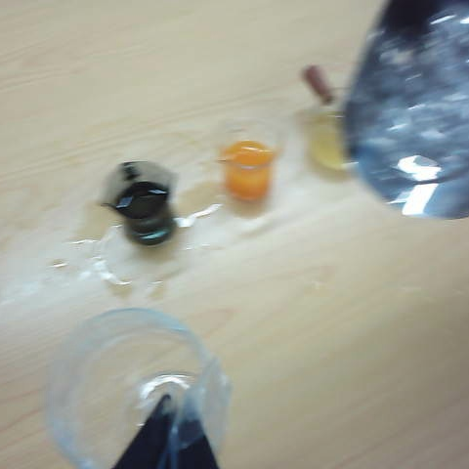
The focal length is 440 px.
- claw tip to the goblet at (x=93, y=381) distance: 29.9 centimeters
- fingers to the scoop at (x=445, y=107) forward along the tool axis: 16.9 centimeters
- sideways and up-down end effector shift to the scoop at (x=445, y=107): right by 12.4 centimeters; up by 2.6 centimeters
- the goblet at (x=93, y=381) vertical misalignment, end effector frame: down by 20.3 centimeters
